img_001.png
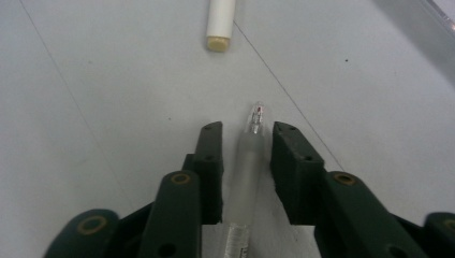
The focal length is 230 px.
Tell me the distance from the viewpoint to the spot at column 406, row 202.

About 10.7 cm from the camera.

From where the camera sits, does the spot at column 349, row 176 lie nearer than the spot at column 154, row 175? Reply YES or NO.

YES.

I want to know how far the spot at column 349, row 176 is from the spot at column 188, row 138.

My estimate is 7.2 cm.

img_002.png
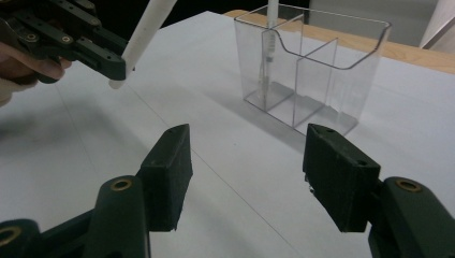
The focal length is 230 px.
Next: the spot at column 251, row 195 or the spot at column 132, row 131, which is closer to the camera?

I'd say the spot at column 251, row 195.

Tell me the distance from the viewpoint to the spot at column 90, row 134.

29.4 cm, roughly.

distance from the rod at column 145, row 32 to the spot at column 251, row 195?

approx 15.1 cm

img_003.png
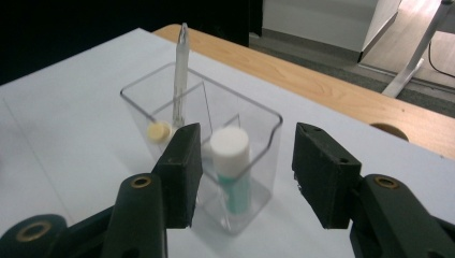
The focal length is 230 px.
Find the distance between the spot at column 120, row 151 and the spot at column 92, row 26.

87.1 cm or so.

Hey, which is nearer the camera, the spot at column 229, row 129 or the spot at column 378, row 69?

The spot at column 229, row 129, by the look of it.

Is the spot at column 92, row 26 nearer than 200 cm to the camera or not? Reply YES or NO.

YES.

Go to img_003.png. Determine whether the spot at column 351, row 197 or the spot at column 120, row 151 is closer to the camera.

The nearer one is the spot at column 351, row 197.

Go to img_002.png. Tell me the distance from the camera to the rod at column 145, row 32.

16.1 cm from the camera.

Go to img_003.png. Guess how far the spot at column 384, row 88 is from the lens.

134.5 cm, roughly.

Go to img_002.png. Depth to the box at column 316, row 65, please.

Its depth is about 18.2 cm.

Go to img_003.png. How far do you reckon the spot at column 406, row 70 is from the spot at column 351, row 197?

roughly 168.2 cm

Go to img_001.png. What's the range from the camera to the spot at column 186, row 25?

Close to 12.5 cm.

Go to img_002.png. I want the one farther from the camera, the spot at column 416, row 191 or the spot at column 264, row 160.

The spot at column 264, row 160 is the farther one.

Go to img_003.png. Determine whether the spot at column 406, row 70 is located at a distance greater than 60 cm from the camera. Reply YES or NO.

YES.

